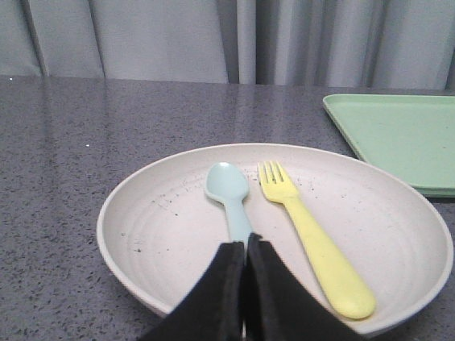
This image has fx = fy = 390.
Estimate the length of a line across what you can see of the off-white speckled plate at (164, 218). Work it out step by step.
True size ≈ 18.9 cm
Edge pixels: (97, 218), (452, 251)
Apparent size = sqrt((452 - 97)^2 + (251 - 218)^2) = 357 px
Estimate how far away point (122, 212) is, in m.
0.24
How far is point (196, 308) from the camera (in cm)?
8.0
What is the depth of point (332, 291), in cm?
20.2
